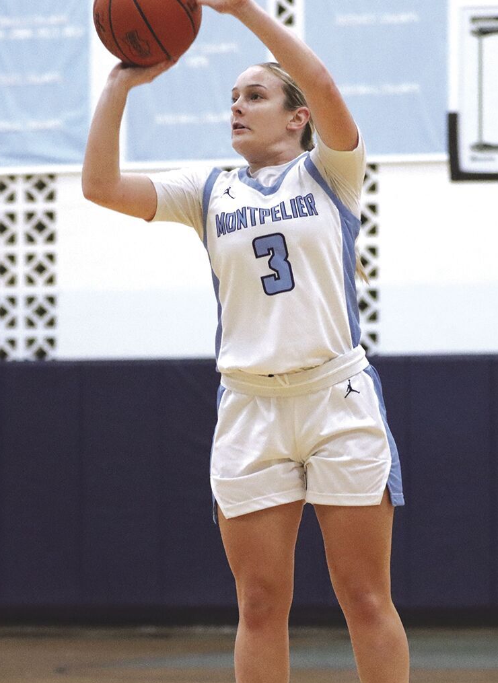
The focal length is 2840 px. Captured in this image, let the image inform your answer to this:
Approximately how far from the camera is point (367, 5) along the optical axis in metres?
17.0

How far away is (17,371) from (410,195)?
260 centimetres

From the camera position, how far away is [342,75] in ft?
55.8

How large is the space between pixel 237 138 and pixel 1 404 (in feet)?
34.0

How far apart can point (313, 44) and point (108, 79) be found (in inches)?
406

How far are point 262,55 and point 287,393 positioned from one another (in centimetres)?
1078

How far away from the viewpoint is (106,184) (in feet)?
22.2

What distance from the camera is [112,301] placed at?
17627 mm

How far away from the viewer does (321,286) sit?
6.68m

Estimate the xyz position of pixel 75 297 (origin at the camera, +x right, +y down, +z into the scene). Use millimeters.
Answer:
(-1084, -277, 17690)

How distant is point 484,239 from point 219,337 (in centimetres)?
1017

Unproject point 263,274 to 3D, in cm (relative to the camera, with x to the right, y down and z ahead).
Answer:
(3, -16, 665)

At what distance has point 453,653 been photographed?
1457cm

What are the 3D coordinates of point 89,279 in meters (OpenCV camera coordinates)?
(-1.00, -0.39, 17.71)

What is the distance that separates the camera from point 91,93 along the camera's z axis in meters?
17.6

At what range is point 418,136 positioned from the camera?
1695 centimetres

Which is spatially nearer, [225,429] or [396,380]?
[225,429]

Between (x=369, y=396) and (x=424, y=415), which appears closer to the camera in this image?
(x=369, y=396)

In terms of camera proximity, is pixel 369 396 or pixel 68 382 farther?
pixel 68 382

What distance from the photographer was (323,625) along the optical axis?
16778mm

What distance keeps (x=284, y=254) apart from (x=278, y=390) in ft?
1.07
